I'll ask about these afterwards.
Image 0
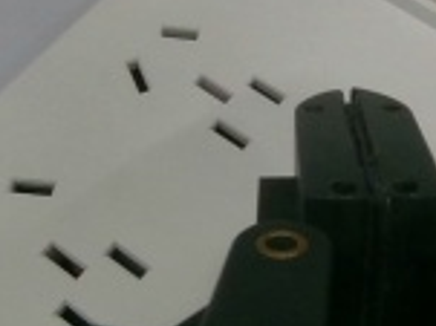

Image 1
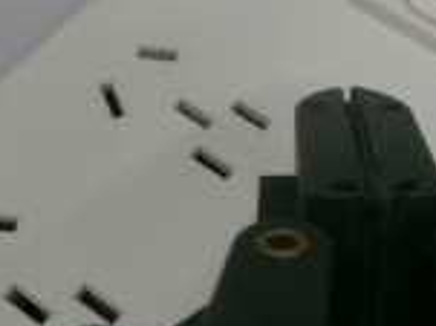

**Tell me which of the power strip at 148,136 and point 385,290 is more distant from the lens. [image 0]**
the power strip at 148,136

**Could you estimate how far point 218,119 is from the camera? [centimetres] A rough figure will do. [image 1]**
12 centimeters

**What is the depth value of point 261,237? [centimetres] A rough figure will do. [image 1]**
8 centimeters

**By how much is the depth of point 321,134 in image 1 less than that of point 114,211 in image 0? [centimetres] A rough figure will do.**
3 centimeters

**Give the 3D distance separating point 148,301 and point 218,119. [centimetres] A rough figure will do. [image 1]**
4 centimeters

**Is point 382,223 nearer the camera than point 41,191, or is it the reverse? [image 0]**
point 382,223

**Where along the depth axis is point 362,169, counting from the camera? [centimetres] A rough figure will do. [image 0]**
8 centimeters

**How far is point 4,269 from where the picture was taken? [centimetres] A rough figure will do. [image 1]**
11 centimeters

